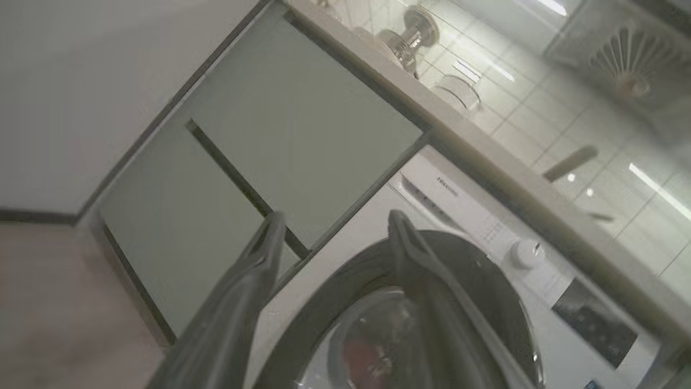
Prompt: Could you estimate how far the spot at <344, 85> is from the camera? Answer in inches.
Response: 24.9 inches.

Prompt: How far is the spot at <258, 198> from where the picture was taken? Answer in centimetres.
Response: 65.4 centimetres.

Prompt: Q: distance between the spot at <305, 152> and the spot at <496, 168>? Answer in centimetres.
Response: 40.7 centimetres.

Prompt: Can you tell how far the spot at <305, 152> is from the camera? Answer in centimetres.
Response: 63.1 centimetres.

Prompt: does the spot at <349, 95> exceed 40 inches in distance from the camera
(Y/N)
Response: N.

